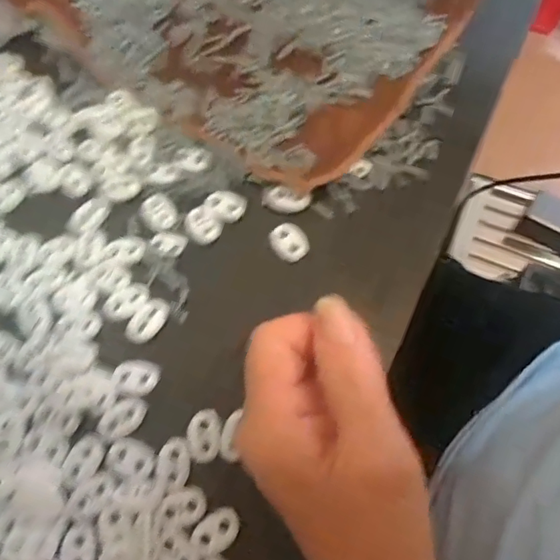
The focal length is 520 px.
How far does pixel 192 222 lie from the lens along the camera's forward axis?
29.6cm

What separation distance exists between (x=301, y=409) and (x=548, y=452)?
17.8cm

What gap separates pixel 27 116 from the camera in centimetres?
32.6

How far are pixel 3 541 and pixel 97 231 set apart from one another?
15.9 cm

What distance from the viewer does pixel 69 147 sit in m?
0.32

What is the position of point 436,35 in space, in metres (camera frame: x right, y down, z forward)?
(0.102, -0.160, 0.341)

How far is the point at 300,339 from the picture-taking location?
0.21 metres

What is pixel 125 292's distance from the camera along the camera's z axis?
280mm

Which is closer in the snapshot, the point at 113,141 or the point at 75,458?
the point at 75,458

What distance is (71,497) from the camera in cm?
24.0

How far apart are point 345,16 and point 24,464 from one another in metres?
0.33

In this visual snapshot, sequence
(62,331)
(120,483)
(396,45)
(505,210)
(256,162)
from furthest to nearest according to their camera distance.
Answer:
(505,210), (396,45), (256,162), (62,331), (120,483)

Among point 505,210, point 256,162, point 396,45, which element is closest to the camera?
point 256,162

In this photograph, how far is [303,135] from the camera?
315 millimetres

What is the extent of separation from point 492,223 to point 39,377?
0.70m

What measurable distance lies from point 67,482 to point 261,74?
259 millimetres

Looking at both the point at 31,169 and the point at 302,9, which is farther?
the point at 302,9

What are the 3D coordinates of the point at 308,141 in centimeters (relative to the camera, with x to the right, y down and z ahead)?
(1.7, -8.3, 31.4)

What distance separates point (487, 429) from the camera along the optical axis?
0.34 metres

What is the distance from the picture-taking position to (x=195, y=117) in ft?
1.04

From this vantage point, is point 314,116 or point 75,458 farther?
point 314,116

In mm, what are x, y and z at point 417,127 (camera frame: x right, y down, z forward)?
(84, -93, 319)

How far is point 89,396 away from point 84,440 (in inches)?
0.81
